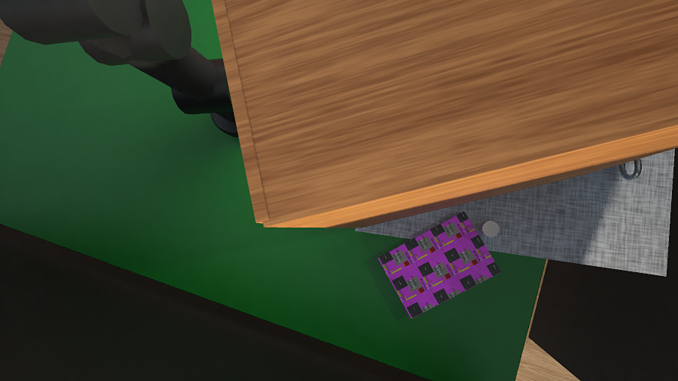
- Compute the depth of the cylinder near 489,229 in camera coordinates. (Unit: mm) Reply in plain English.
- 697 mm.
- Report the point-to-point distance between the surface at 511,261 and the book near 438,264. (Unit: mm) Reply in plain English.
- Looks like 144 mm.
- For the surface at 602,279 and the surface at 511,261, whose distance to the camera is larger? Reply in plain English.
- That would be the surface at 602,279.
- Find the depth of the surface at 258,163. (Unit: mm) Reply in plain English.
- Around 216 mm.
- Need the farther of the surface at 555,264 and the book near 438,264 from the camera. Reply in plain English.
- The surface at 555,264 is the farther one.
